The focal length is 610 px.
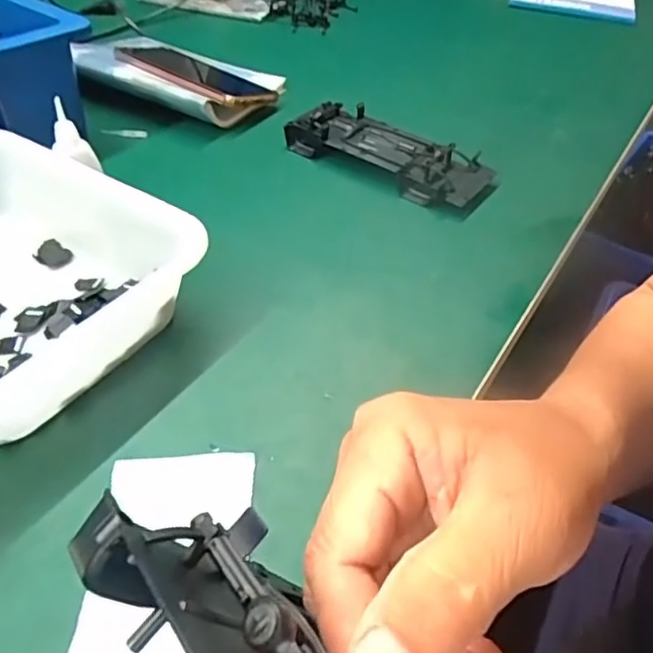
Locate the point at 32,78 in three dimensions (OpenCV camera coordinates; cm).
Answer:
(-23.3, -20.1, 50.0)

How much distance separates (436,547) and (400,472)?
2.4cm

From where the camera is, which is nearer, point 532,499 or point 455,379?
point 532,499

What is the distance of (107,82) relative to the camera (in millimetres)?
618

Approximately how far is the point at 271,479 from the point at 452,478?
7.32 inches

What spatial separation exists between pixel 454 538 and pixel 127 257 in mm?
354

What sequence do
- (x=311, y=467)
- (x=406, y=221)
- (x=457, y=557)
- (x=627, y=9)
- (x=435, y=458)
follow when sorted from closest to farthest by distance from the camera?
(x=457, y=557), (x=435, y=458), (x=311, y=467), (x=406, y=221), (x=627, y=9)

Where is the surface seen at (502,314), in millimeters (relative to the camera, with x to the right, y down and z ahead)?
(124, -9, 423)

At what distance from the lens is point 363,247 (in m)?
0.48

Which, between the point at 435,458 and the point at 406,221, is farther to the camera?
the point at 406,221

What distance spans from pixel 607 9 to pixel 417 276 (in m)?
0.74

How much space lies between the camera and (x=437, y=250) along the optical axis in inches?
18.87

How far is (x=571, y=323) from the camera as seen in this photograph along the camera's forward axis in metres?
1.11

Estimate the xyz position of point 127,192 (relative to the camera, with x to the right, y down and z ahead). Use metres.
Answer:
(-0.133, -0.092, 0.423)

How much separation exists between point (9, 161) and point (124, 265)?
0.13 m

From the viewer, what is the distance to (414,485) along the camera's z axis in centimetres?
17.3

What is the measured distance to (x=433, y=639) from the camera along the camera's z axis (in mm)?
144

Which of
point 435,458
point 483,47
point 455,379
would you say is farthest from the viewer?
point 483,47

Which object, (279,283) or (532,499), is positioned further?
(279,283)

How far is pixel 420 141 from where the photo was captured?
54.7 cm

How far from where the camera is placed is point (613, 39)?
943 millimetres

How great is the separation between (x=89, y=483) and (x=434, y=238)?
0.976ft

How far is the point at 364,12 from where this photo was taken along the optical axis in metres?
0.90
